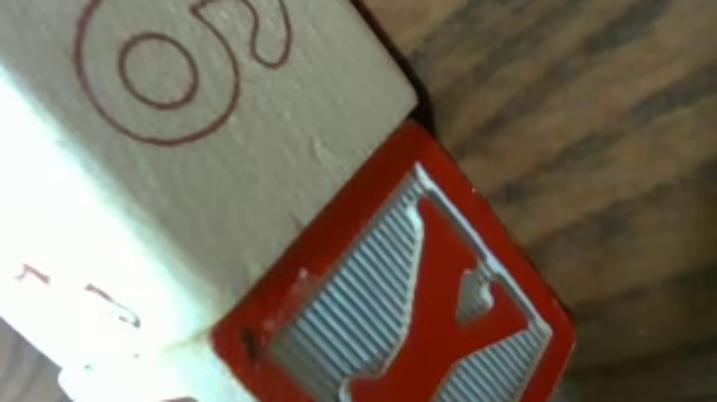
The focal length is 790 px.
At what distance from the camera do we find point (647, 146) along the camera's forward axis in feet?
0.200

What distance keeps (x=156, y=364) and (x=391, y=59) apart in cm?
3.1

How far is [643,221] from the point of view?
0.066 metres

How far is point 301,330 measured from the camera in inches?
2.44

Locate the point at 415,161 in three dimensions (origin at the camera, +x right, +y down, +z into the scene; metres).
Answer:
(0.005, -0.004, 0.070)

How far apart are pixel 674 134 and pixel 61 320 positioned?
0.169 ft

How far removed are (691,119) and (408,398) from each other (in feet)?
0.106

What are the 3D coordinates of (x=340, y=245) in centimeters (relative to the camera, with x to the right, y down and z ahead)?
(-0.1, 0.4, 6.5)

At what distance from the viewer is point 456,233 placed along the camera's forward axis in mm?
72

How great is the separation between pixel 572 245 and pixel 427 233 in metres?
0.014

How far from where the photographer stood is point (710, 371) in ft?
0.239

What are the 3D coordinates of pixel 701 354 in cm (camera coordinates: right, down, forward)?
(3.3, 1.5, 7.2)

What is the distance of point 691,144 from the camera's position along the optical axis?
0.058 meters

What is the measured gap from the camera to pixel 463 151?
73 mm

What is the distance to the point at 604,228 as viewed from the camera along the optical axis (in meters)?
0.069

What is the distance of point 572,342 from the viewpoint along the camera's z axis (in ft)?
0.269

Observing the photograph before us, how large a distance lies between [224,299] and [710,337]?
0.045m
